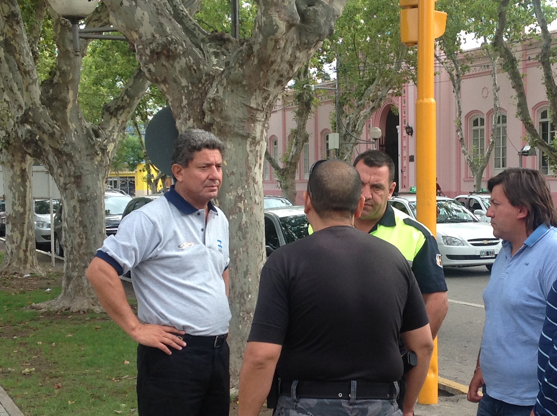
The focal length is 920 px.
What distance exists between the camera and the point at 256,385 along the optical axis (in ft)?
9.61

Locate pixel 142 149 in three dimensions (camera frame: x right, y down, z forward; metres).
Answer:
(-8.57, -3.68, 59.74)

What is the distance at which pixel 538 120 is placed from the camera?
3345cm

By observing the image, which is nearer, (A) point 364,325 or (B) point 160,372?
(A) point 364,325

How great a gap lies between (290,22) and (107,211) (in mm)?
18241

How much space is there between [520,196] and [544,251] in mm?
232

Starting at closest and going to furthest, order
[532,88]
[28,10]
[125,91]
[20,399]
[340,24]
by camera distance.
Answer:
1. [20,399]
2. [125,91]
3. [28,10]
4. [340,24]
5. [532,88]

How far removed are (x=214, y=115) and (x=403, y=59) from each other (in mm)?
21780

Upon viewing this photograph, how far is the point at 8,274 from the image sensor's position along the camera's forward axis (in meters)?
18.2

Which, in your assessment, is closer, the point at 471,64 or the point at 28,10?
the point at 28,10

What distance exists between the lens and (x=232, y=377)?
738cm

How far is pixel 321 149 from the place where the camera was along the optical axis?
47409mm

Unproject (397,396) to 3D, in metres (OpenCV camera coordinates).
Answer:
(0.39, 0.63, 3.01)

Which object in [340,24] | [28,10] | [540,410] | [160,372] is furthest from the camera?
[340,24]

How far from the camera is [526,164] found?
33.7 metres

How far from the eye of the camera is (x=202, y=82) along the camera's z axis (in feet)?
25.3

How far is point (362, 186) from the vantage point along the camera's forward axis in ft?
11.5

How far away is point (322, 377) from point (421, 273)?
108 cm

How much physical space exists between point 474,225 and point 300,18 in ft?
35.7

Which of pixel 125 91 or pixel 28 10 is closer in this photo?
pixel 125 91

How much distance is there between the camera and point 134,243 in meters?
3.73

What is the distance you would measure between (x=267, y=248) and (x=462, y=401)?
8291 millimetres

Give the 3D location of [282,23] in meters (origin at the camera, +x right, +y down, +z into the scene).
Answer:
(0.04, -1.41, 7.13)
